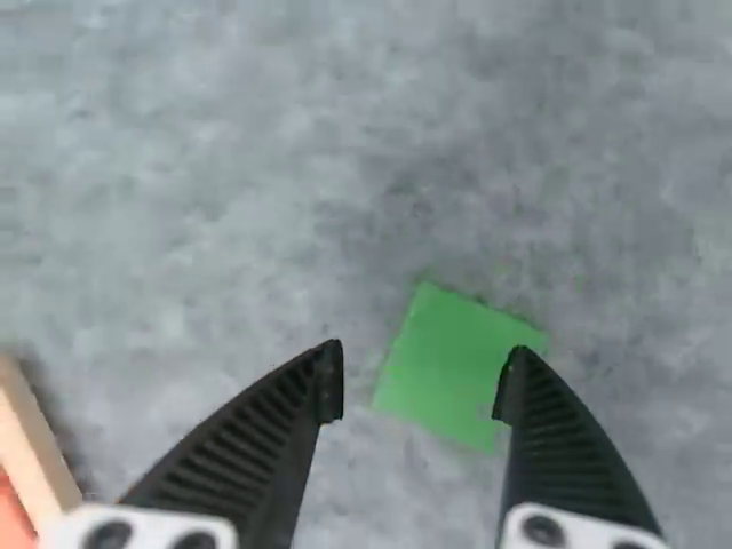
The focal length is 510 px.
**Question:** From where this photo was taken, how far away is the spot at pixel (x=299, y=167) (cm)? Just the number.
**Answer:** 13.7

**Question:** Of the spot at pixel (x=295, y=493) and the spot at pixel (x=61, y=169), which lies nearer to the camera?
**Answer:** spot at pixel (x=295, y=493)

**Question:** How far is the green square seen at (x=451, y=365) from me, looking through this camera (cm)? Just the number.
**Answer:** 13.3

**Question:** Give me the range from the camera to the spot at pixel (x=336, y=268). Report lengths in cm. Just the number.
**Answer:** 14.0

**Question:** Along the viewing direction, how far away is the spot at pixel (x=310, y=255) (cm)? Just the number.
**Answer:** 14.0

